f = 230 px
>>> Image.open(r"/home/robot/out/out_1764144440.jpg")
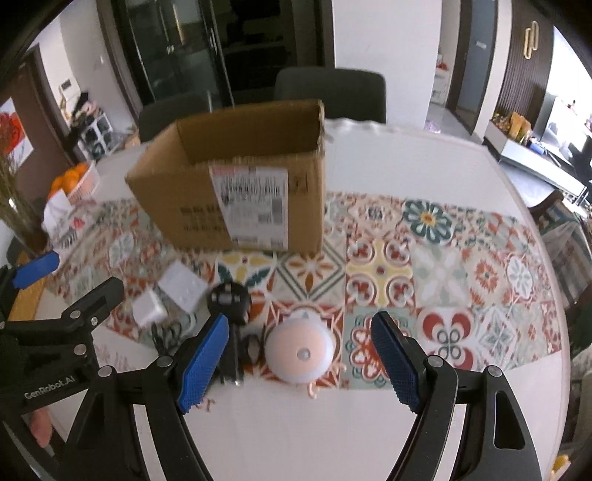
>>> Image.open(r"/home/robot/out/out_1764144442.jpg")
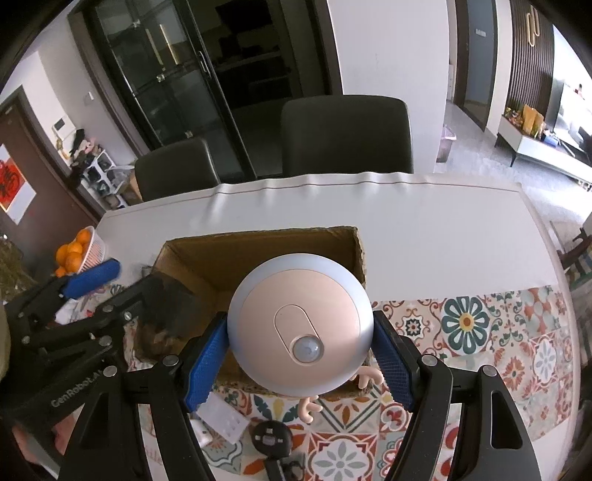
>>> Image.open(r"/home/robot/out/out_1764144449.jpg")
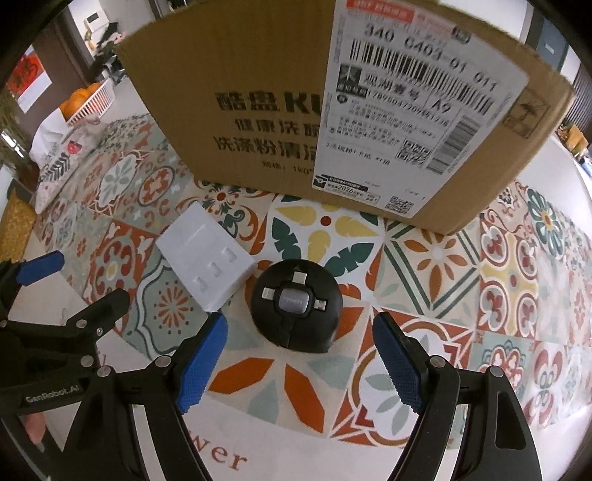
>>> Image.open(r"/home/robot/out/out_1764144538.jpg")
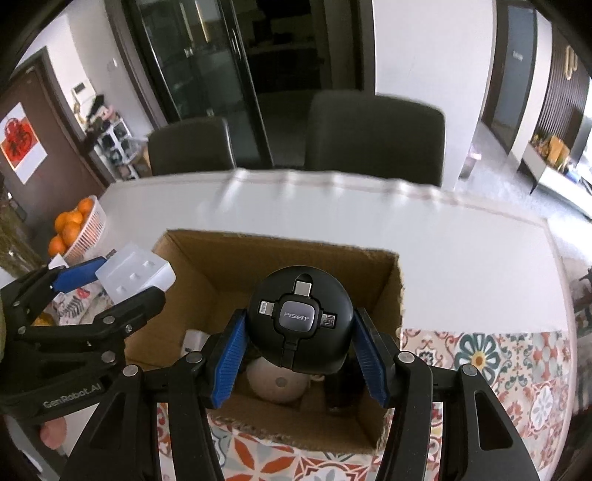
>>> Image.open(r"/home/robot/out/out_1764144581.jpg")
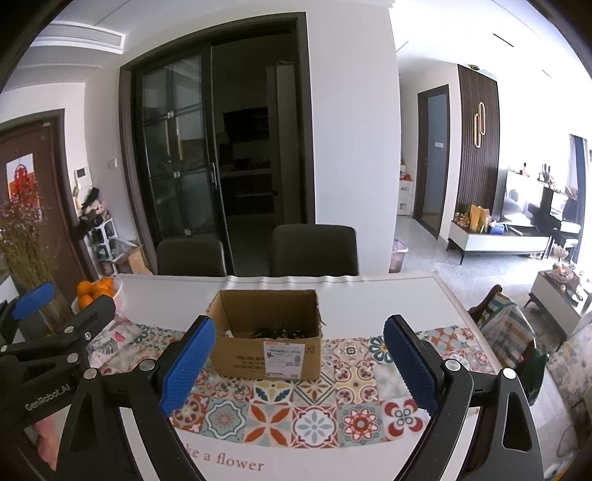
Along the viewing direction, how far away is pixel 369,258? 1.755 m
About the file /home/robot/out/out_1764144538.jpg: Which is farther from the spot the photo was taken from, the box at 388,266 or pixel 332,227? pixel 332,227
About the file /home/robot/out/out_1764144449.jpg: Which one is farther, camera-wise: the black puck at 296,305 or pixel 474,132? the black puck at 296,305
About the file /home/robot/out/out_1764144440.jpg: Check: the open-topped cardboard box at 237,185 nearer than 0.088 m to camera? no
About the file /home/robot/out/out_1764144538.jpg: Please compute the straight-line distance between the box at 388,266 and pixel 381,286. 0.036 m
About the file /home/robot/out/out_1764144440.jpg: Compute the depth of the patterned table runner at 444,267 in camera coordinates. 0.280 m
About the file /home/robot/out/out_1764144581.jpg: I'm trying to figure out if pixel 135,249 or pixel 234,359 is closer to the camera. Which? pixel 234,359
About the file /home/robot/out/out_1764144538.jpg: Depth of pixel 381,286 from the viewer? 0.207 m
